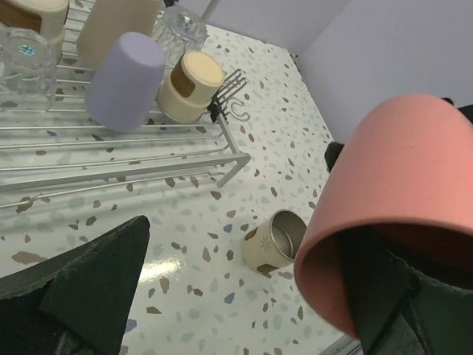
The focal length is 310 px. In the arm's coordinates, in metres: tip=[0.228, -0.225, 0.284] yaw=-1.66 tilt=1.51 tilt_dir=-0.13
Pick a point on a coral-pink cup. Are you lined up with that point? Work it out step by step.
Coral-pink cup: pixel (417, 175)
Spot straight below the gripper: (100, 321)
Error right in the image: about 0.015 m
Error up in the image: about -0.014 m (as if seen from straight overhead; perspective puts the point's pixel above the landing spot)
Image right, in the arm's axes = (cos(yaw), sin(yaw)) = (cos(-1.66), sin(-1.66)) = (-0.089, -0.996)
Image up, in the arm's axes = (-sin(yaw), cos(yaw)) = (0.996, -0.089)
Move = error right * image right + error up * image up = 0.015 * (-0.089, -0.996) + (-0.014) * (0.996, -0.089) = (-0.015, -0.014) m
New position = tip + move = (0.228, -0.225) + (-0.015, -0.014) = (0.213, -0.239) m
Distance to move = sqrt((-0.015)^2 + (-0.014)^2) = 0.021 m
Lined up (within 0.02 m)? 0.021 >= 0.02, so no
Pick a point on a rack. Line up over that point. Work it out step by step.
Rack: pixel (67, 154)
Spot straight below the gripper: (100, 321)
Error right in the image: about -0.093 m
Error up in the image: about 0.181 m
Image right, in the arm's axes = (cos(yaw), sin(yaw)) = (cos(-1.66), sin(-1.66)) = (-0.089, -0.996)
Image up, in the arm's axes = (-sin(yaw), cos(yaw)) = (0.996, -0.089)
Move = error right * image right + error up * image up = -0.093 * (-0.089, -0.996) + 0.181 * (0.996, -0.089) = (0.189, 0.077) m
New position = tip + move = (0.228, -0.225) + (0.189, 0.077) = (0.417, -0.148) m
Distance to move = sqrt(0.189^2 + 0.077^2) = 0.204 m
Lined up before the move (within 0.02 m)? 0.204 >= 0.02, so no
